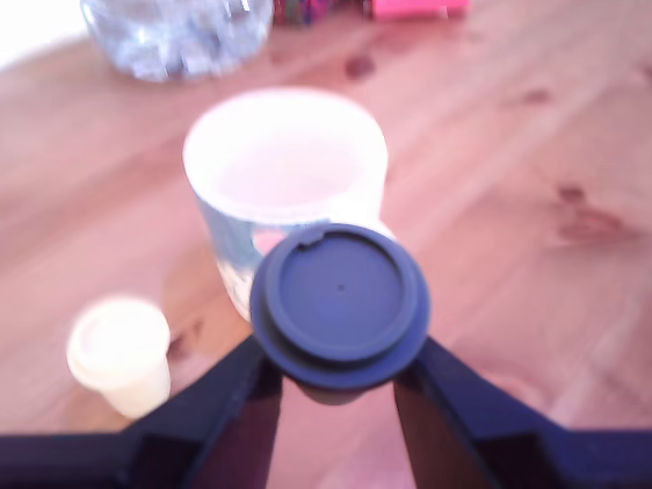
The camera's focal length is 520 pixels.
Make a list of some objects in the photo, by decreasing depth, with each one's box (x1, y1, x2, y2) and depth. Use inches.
- small white cup: [183, 88, 389, 319], 10.0 in
- small white cup: [67, 296, 171, 418], 7.7 in

